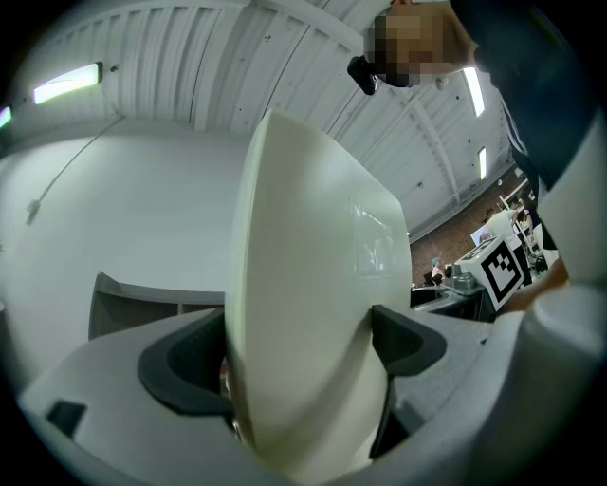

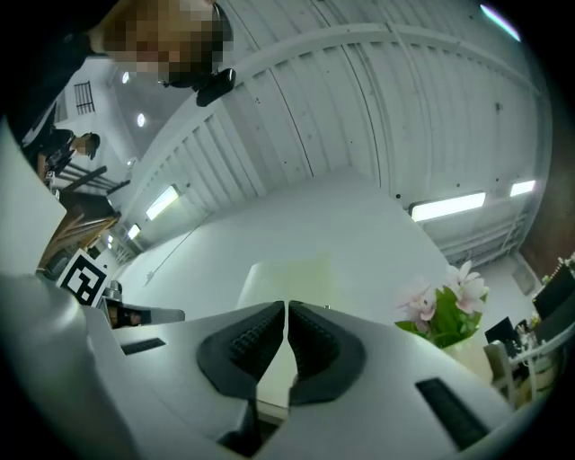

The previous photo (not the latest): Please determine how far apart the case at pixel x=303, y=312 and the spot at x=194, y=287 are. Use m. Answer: 0.599
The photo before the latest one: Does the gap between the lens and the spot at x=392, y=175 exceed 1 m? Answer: Yes
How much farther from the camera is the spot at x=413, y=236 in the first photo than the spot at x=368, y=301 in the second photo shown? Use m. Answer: 3.865
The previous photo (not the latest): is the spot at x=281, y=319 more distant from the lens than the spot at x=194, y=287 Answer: No
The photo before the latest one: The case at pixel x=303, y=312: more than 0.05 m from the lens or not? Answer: Yes
